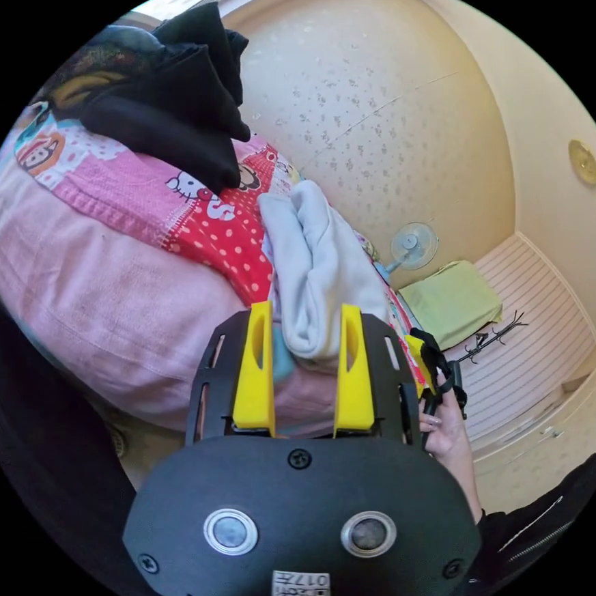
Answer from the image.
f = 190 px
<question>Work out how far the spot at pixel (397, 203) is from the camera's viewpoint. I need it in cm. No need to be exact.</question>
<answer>The spot at pixel (397, 203) sits about 158 centimeters away.</answer>
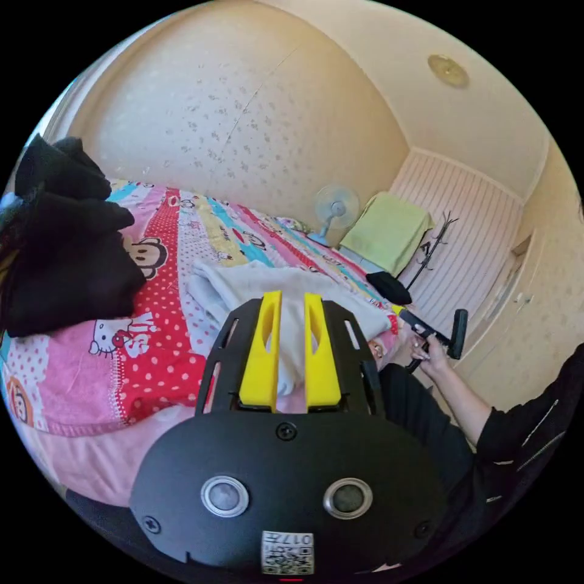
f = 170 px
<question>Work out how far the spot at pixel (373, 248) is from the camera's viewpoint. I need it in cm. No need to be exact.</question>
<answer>The spot at pixel (373, 248) sits about 219 centimeters away.</answer>
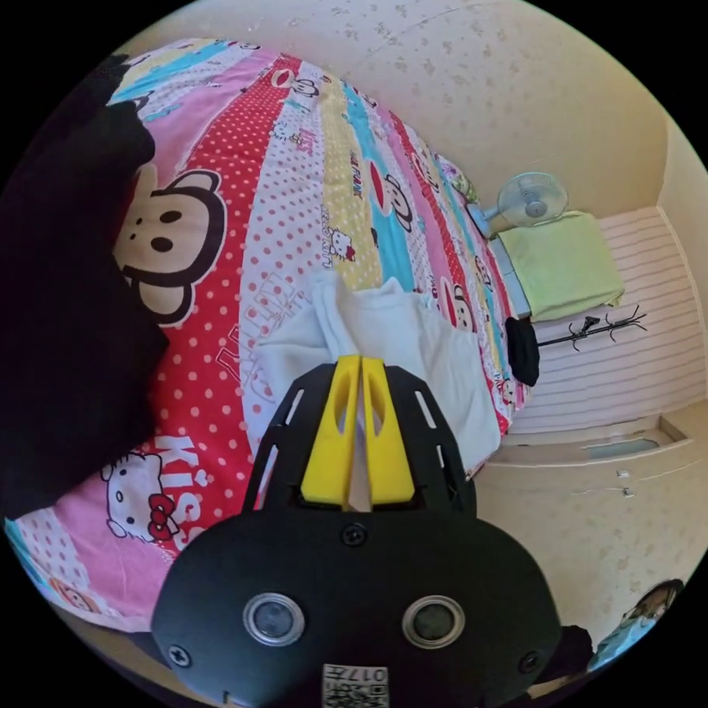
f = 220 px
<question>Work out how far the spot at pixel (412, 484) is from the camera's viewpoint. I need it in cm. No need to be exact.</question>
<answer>The spot at pixel (412, 484) sits about 6 centimeters away.</answer>
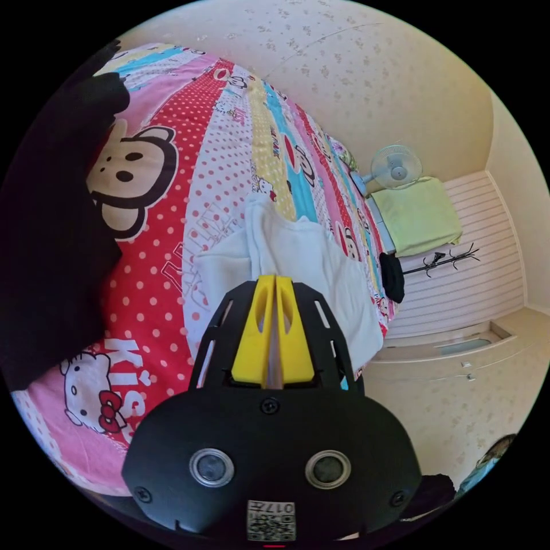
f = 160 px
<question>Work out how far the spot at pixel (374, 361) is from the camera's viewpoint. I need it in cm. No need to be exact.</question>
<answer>The spot at pixel (374, 361) sits about 166 centimeters away.</answer>
